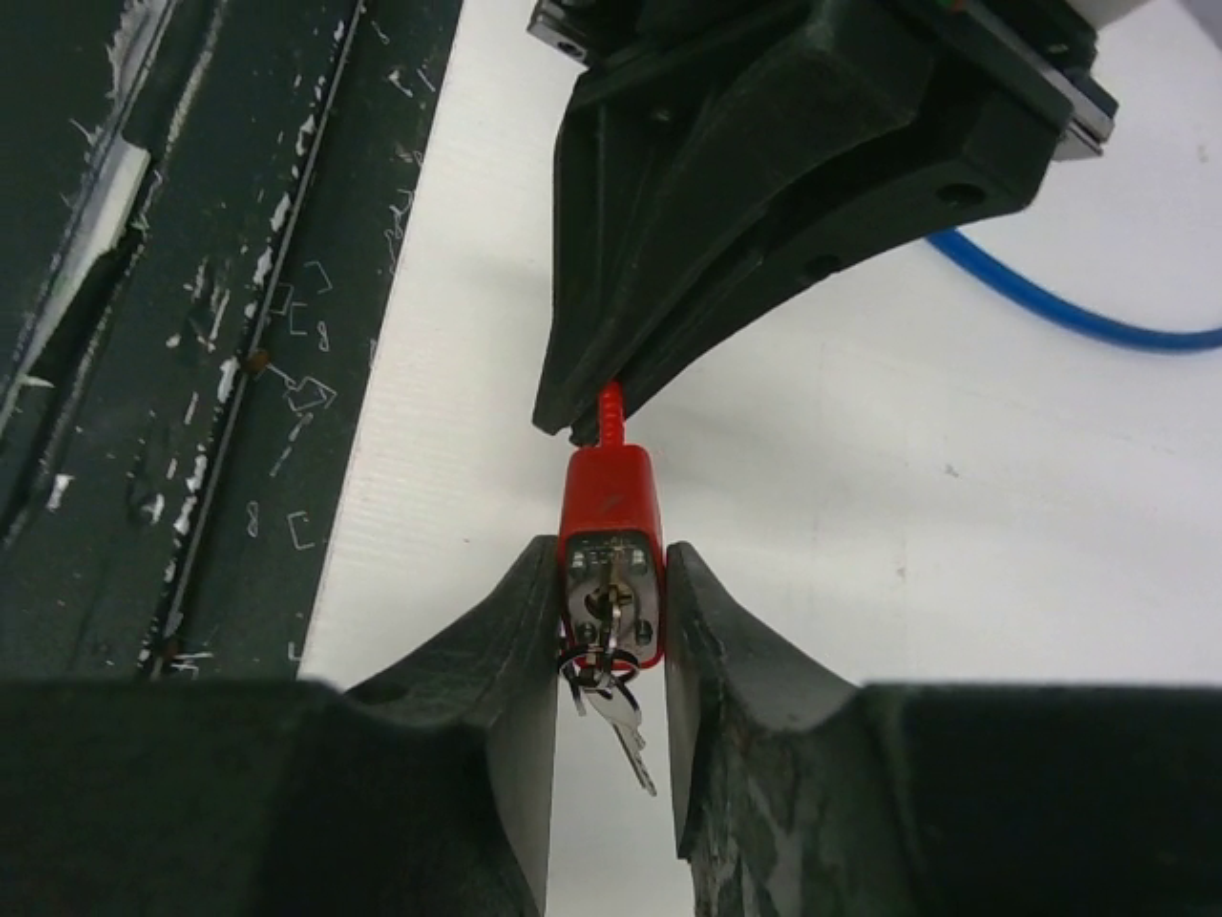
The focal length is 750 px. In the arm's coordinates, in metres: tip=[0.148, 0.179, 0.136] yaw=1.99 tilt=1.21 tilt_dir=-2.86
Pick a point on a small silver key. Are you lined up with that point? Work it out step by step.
Small silver key: at (617, 705)
Where the gripper would land if lowered vertically: (614, 560)
Gap right in the picture ~ -0.002 m
Gap up in the picture ~ -0.029 m
Picture right, in the arm's axes = (cos(yaw), sin(yaw)) = (cos(1.99), sin(1.99)) = (-0.407, 0.913)
Picture up, in the arm's axes = (-sin(yaw), cos(yaw)) = (-0.913, -0.407)
Move = gap right * picture right + gap up * picture up = -0.002 * (-0.407, 0.913) + (-0.029) * (-0.913, -0.407) = (0.027, 0.010) m
Target = tip + move = (0.148, 0.179) + (0.027, 0.010) = (0.175, 0.189) m
Length of the move = sqrt(0.027**2 + 0.010**2) = 0.029 m
Lined up (within 0.02 m)? 0.029 >= 0.02, so no
